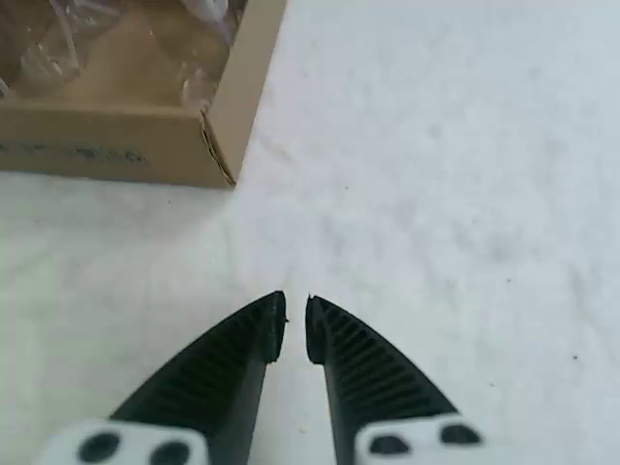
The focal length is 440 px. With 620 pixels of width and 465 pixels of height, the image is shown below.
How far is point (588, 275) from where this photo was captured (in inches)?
7.10

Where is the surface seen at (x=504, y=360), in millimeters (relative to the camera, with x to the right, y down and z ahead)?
(71, 49, 168)

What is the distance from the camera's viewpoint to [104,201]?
22.1 centimetres

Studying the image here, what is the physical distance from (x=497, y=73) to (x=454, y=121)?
1.63 inches

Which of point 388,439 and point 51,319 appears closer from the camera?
point 388,439

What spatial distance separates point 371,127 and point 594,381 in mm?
147

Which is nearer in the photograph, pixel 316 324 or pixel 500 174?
pixel 316 324

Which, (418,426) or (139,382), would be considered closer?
(418,426)

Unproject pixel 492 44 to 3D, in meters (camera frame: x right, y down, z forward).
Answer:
(0.098, -0.106, 0.245)

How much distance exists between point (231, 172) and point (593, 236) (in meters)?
0.162

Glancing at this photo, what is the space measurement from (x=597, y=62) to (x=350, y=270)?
0.178 m

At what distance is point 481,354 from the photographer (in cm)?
17.0

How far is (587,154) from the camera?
8.17 inches

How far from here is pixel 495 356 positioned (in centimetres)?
16.9

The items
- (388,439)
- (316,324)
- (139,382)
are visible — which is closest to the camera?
(388,439)

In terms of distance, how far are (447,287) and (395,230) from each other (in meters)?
0.034

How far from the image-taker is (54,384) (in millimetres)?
182

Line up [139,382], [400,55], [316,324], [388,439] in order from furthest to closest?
[400,55], [139,382], [316,324], [388,439]

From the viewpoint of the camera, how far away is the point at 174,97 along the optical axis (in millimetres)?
250

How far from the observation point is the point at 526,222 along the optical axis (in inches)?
7.63

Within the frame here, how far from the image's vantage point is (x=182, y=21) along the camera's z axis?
0.910ft

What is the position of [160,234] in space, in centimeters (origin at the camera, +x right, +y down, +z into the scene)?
(-7.5, 0.1, 20.8)
